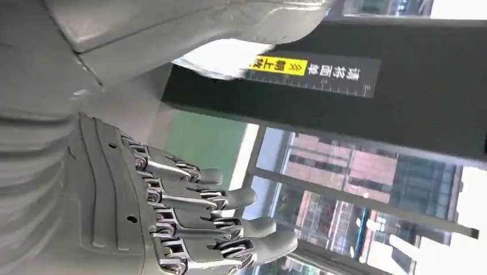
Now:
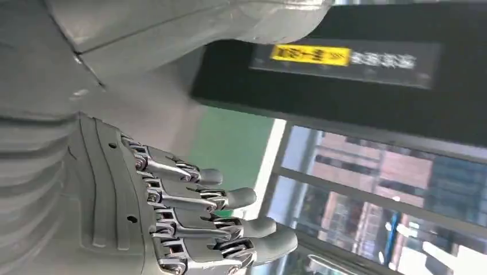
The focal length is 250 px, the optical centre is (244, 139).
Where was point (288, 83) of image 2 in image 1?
[252, 90]
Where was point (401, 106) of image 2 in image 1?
[348, 113]
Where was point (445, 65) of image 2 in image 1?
[384, 78]
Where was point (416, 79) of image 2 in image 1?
[361, 89]
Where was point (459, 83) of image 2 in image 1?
[394, 93]
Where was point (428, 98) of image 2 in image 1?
[370, 106]
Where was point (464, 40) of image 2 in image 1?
[398, 57]
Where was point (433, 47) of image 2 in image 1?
[375, 62]
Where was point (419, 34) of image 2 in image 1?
[364, 50]
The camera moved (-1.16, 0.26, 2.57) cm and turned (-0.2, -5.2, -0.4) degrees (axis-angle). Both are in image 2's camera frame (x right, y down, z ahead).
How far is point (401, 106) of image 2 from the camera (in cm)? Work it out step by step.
Same point in image 1: (348, 113)
Lens distortion: small
Without the rotation = (348, 113) rotated by (0.2, 5.2, 0.4) degrees = (376, 112)
Disparity in x = 376 - 401 = -25 px
Pixels from centre = 376 - 244 = 132 px
Depth = (focal length * move right - pixels from centre * move ahead) / disparity = (250 * (-1.16) - 132 * 2.57) / (-25) = (-290 - 339.24) / (-25) = -629.24 / (-25) = 25.2 cm
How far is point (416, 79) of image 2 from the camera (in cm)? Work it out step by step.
Same point in image 1: (361, 89)
Lens distortion: small
Without the rotation = (361, 89) rotated by (0.2, 5.2, 0.4) degrees = (390, 87)
Disparity in x = 390 - 416 = -26 px
Pixels from centre = 390 - 244 = 146 px
Depth = (focal length * move right - pixels from centre * move ahead) / disparity = (250 * (-1.16) - 146 * 2.57) / (-26) = (-290 - 375.22) / (-26) = -665.22 / (-26) = 25.6 cm
